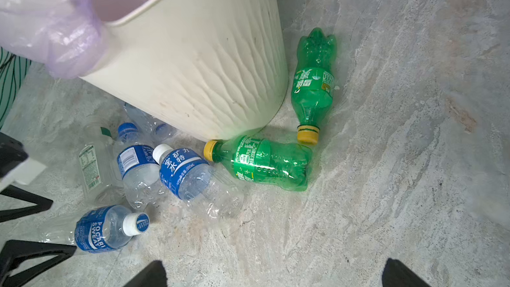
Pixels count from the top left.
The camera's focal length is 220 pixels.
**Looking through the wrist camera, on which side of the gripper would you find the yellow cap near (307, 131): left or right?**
right

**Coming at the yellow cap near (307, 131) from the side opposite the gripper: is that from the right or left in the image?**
right

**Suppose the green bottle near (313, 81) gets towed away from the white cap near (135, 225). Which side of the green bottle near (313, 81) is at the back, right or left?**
left

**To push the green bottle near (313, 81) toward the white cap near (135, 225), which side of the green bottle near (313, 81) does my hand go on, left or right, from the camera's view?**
right

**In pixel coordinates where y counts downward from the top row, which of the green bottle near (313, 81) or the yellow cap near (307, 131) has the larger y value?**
the yellow cap

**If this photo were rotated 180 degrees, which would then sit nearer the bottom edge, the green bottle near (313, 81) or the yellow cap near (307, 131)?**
the green bottle

